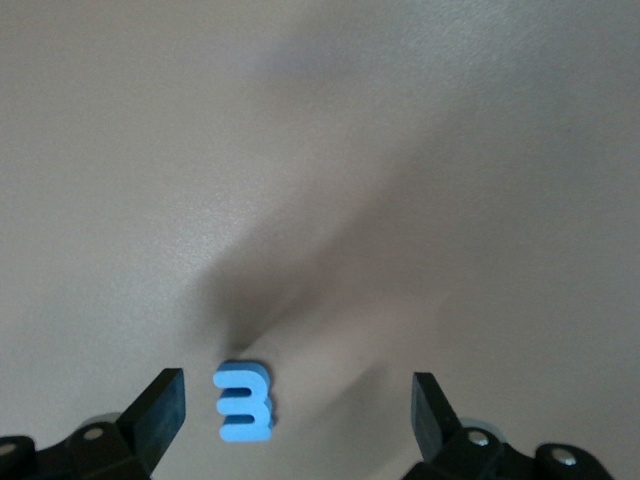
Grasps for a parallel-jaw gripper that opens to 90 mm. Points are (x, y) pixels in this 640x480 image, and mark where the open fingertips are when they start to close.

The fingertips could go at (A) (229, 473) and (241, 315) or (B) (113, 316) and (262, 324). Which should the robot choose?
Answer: A

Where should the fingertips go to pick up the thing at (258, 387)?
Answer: [[198, 399], [296, 398]]

